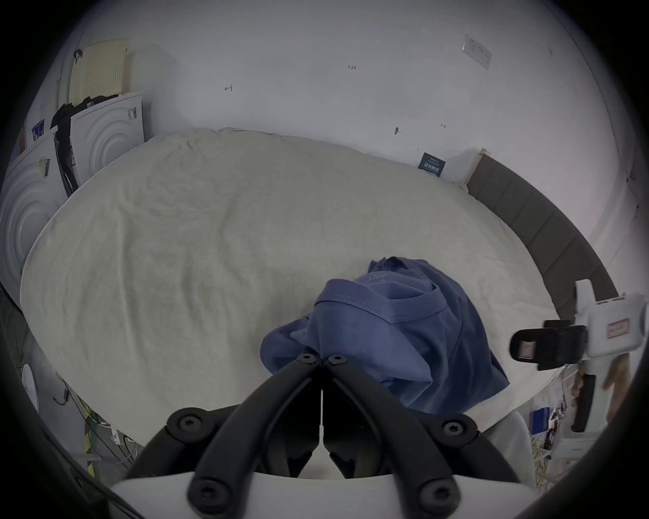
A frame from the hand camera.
Question: Can you see whether the spot at 233,187 or the spot at 411,106 is farther from the camera? Tell me briefly.
Answer: The spot at 411,106, by depth.

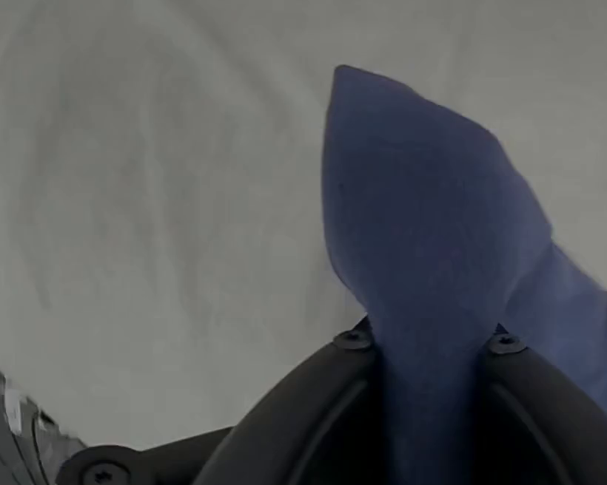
Question: Can you see whether the spot at 484,335 or the spot at 165,129 is farther from the camera? Tell me briefly.
Answer: The spot at 165,129, by depth.

